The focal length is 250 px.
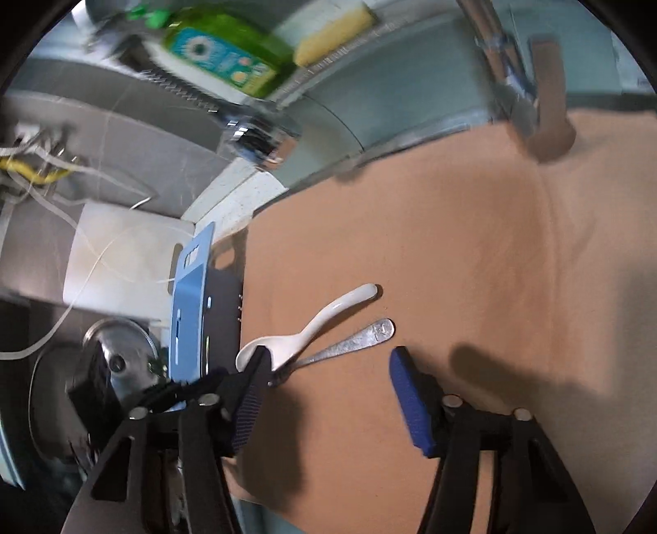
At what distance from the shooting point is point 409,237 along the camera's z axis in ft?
0.596

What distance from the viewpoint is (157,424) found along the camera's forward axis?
0.205 feet

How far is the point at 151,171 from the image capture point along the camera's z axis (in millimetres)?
404

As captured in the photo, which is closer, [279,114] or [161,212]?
[279,114]

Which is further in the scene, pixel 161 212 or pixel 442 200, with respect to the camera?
pixel 161 212

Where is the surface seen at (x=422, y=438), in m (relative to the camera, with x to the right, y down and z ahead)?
(0.030, 0.049, 0.066)

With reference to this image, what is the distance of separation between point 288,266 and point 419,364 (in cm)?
17.4

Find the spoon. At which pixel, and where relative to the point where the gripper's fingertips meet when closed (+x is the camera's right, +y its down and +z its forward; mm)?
[311, 328], offset (-16, 0, 84)

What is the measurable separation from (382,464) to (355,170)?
26.0 centimetres

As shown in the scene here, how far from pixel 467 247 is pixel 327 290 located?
126mm

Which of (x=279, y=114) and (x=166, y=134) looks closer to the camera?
(x=279, y=114)

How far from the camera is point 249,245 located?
356 mm

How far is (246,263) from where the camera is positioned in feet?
1.154

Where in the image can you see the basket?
(192, 304)

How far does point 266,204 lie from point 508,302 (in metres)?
0.361

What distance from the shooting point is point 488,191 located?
14.3 centimetres

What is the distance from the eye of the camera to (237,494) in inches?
11.02

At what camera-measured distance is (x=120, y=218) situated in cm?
48.2

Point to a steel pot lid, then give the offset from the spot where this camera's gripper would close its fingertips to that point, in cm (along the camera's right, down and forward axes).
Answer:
[119,357], offset (-66.7, 19.2, 44.7)

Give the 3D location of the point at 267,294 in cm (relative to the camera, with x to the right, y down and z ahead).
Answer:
(-7.4, 1.1, 29.5)

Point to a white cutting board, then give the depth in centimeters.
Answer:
(122,255), 48.5 centimeters
